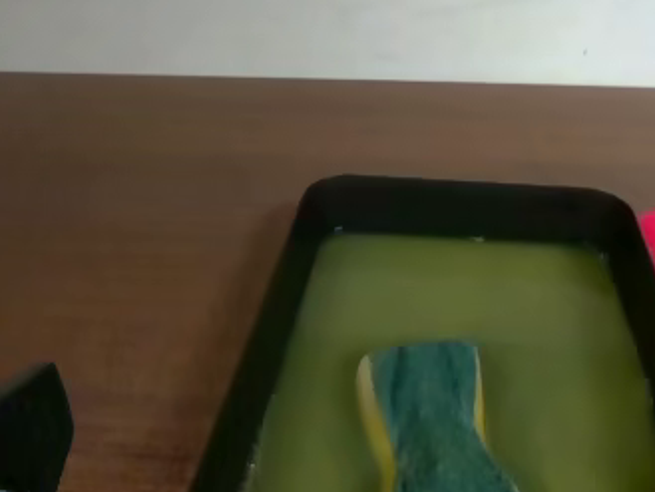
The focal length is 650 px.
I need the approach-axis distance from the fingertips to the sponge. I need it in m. Around 0.13 metres
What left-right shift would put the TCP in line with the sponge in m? Right by 0.01 metres
